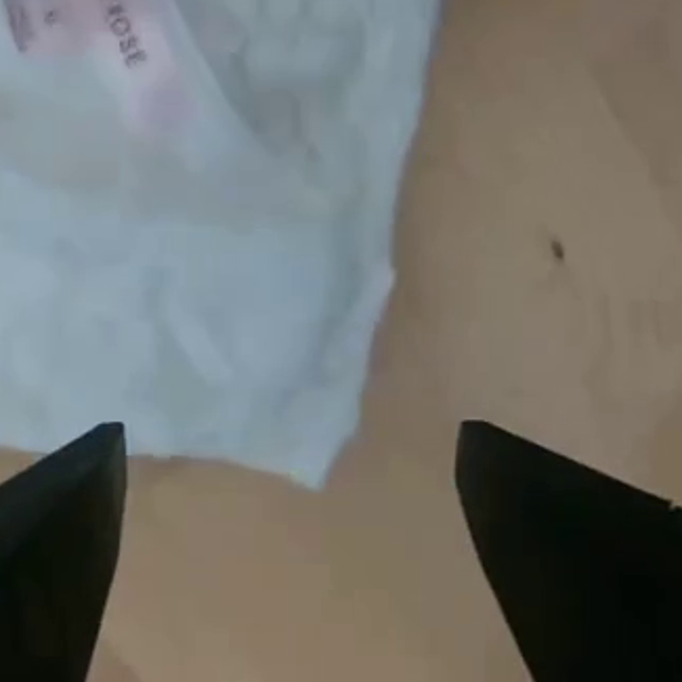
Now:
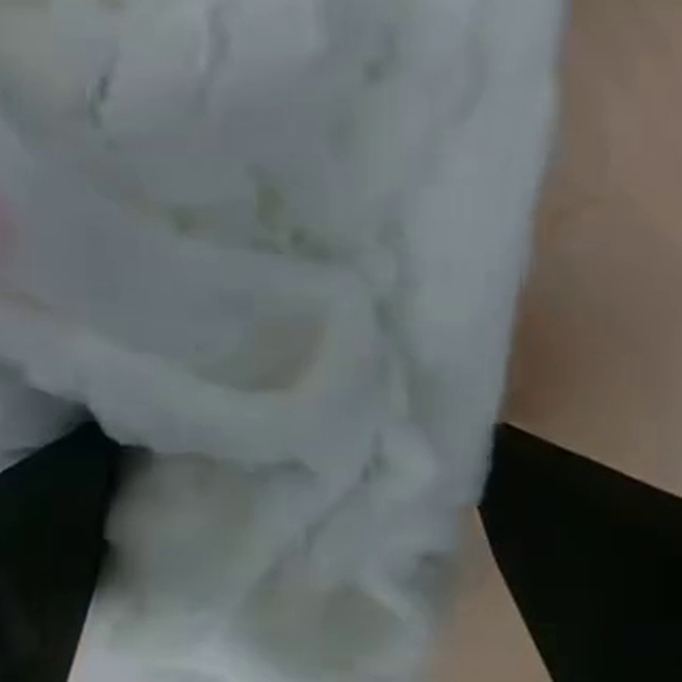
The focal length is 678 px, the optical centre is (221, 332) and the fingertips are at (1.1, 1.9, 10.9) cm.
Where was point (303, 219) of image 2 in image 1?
[310, 140]
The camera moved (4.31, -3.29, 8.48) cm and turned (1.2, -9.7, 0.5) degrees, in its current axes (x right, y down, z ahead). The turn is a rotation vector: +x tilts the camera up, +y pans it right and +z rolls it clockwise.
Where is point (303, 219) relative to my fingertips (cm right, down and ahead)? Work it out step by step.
Match in image 1: (310, 140)
Lens distortion: small
Without the rotation = (310, 140) rotated by (-1.2, 9.7, -0.5) degrees = (428, 147)
Disparity in x = 428 − 303 = 125 px
Pixels from centre = 428 − 221 = 207 px
Depth = (focal length × move right − pixels from centre × move ahead) / disparity = (678 × 4.31 − 207 × 8.48) / 125 = (2922.18 − 1755.36) / 125 = 1166.82 / 125 = 9.3 cm
Right of the camera = (x − centre x) × depth / focal length = (303 − 221) × 9.3 / 678 = 1.1 cm
Down from the camera = (y − centre y) × depth / focal length = (219 − 332) × 9.3 / 678 = -1.6 cm
From the fingertips = (right, down, depth) − fingertips = (1.1, -1.6, 9.3) − (1.1, 1.9, 10.9) = (0.0, -3.5, -1.6) cm
Is that point where the fingertips would close? no
